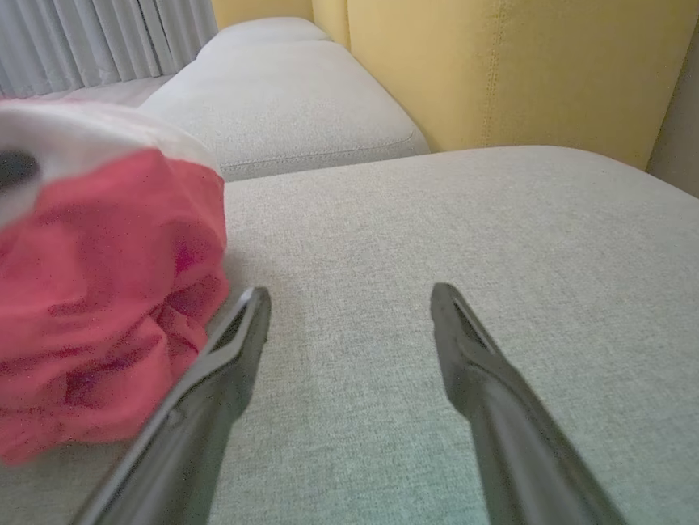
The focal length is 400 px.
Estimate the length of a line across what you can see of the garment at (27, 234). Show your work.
Actual size ≈ 12.8 cm
Edge pixels: (27, 102), (27, 459)
Size in the image = 459 - 102 = 357 px
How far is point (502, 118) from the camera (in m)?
0.545
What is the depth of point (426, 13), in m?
0.648
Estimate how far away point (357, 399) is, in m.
0.179
